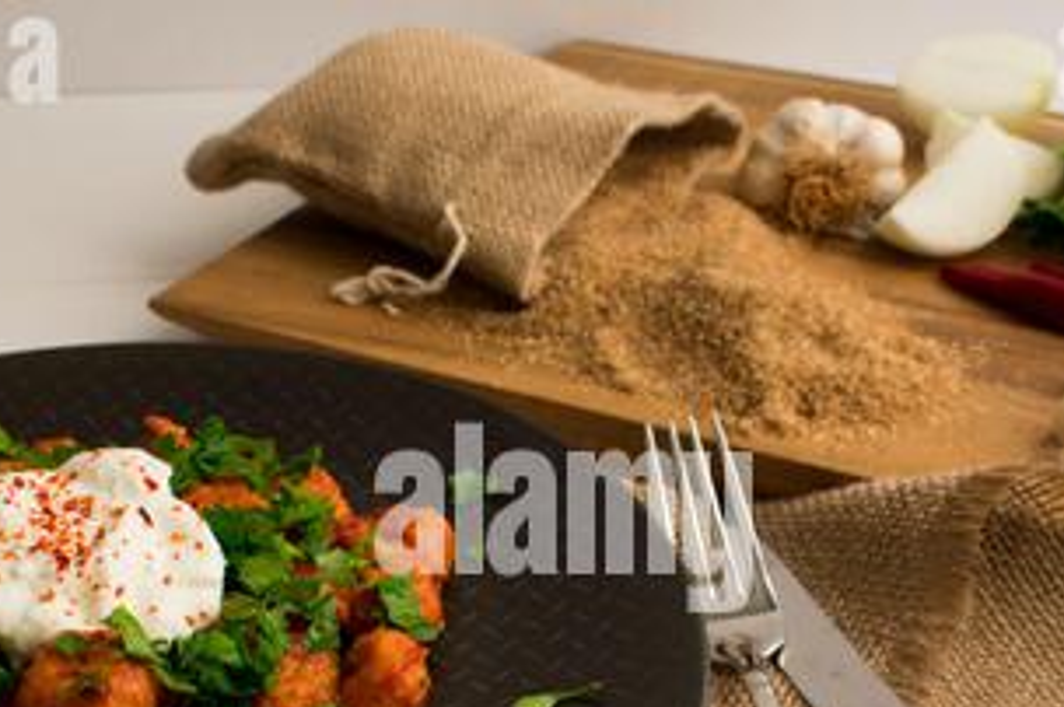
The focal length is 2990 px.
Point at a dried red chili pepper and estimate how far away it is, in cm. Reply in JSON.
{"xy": [1048, 302], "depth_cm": 84.8}
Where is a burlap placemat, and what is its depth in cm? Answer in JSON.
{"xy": [971, 673], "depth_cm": 69.9}
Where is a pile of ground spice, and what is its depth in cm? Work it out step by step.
Location: (712, 320)
Edge pixels: (425, 306), (964, 383)
Apparent size = sqrt((964 - 425)^2 + (383 - 306)^2) = 544 px
Actual size: about 15.0 cm
Distance = focal length * actual size / apparent size = 2990 * 15.0 / 544 = 82.4 cm
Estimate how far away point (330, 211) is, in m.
0.897
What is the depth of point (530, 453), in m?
0.701
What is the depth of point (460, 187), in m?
0.868
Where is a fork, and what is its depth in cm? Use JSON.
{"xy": [750, 656], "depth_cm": 68.3}
